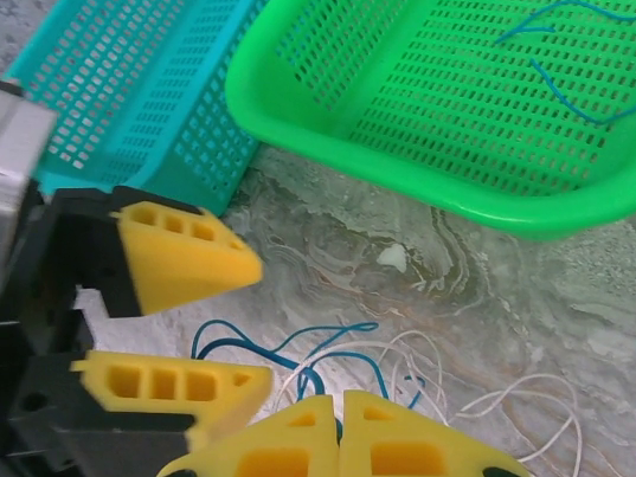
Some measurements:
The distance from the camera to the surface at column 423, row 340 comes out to 27 centimeters.
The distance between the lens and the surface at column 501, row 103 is 31 centimeters.
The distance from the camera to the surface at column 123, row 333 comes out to 38 centimeters.
